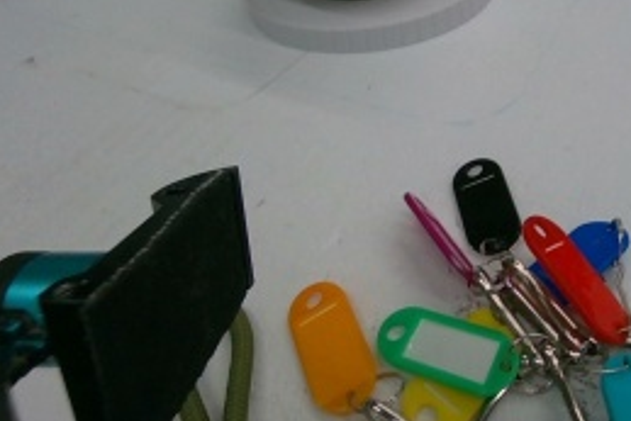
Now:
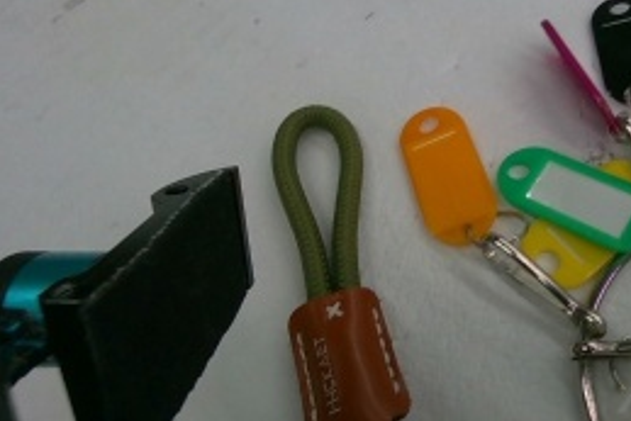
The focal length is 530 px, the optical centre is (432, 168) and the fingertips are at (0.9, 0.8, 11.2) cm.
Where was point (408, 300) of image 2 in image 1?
out of view
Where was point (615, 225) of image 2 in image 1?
[479, 371]
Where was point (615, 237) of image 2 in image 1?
[480, 383]
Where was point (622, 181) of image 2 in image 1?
[484, 328]
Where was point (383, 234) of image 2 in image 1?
[274, 414]
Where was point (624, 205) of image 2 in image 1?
[487, 351]
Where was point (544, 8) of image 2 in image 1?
[413, 178]
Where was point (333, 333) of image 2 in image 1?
out of view
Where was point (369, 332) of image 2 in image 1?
out of view
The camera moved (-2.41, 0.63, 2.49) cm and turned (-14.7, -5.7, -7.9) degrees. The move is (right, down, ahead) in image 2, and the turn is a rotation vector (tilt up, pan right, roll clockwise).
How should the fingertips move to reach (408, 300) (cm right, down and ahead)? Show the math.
In image 1: out of view, so can't triangulate
Depth by eye ≈ 14.3 cm
Right of the camera = (x − centre x) × depth / focal length = (408 − 432) × 14.3 / 530 = -0.6 cm
Down from the camera = (y − centre y) × depth / focal length = (300 − 168) × 14.3 / 530 = 3.6 cm
Offset = (right, down, depth) − fingertips = (-0.6, 3.6, 14.3) − (0.9, 0.8, 11.2) = (-1.5, 2.8, 3.1) cm
Would closing now pinch that exact spot? no
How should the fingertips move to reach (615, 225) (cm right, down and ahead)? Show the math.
In image 1: (479, 371)
Lens distortion: small
Corrected for the turn = (479, 371) rotated by (14.7, 5.7, 7.9) degrees = (510, 236)
Disparity in x = 510 − 615 = -105 px
Pixels from centre = 510 − 432 = 78 px
Depth = (focal length × move right − pixels from centre × move ahead) / disparity = (530 × (-2.41) − 78 × 2.49) / (-105) = (-1277.3 − 194.22) / (-105) = -1471.52 / (-105) = 14.0 cm
Right of the camera = (x − centre x) × depth / focal length = (615 − 432) × 14.0 / 530 = 4.8 cm
Down from the camera = (y − centre y) × depth / focal length = (225 − 168) × 14.0 / 530 = 1.5 cm
Offset = (right, down, depth) − fingertips = (4.8, 1.5, 14.0) − (0.9, 0.8, 11.2) = (3.9, 0.7, 2.8) cm
Would closing now pinch that exact spot? no
